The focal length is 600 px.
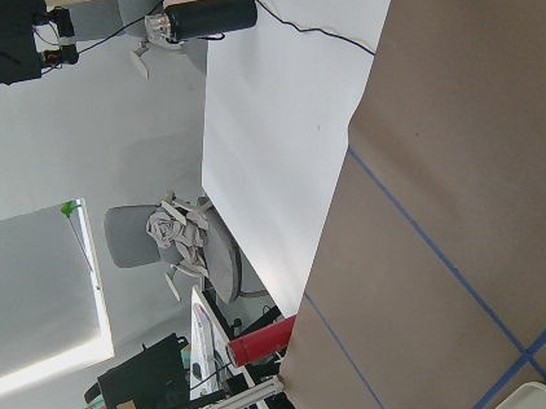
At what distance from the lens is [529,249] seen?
2.198 ft

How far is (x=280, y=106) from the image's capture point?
4.304 ft

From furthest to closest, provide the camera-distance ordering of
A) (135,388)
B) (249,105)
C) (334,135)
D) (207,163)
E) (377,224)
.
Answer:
(135,388), (207,163), (249,105), (334,135), (377,224)

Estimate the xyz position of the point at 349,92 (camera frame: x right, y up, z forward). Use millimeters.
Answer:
(136, 197, 1073)

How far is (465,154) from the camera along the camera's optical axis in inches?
28.38

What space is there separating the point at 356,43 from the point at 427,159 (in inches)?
12.71

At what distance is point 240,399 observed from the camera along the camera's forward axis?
4.807 feet

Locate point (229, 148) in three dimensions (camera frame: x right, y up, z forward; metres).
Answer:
(-0.117, 0.151, 1.627)

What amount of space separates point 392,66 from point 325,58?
338mm

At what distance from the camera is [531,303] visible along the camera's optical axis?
690 mm

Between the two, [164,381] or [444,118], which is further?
[164,381]

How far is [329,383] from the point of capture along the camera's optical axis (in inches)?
49.51

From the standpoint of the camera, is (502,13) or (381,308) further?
(381,308)

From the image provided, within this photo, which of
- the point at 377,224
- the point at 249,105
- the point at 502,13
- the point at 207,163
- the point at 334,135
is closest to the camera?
the point at 502,13

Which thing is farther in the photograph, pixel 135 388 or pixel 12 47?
pixel 135 388

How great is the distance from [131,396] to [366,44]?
5.591 ft

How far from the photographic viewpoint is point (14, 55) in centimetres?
121.7

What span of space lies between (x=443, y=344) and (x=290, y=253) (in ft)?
2.154

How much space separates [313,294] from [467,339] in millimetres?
433

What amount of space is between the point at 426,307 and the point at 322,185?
43.6 centimetres

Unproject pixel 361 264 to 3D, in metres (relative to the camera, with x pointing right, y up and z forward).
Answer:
(0.149, -0.101, 1.001)

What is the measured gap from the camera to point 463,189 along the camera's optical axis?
73.9 cm

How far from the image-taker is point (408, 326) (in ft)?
3.052
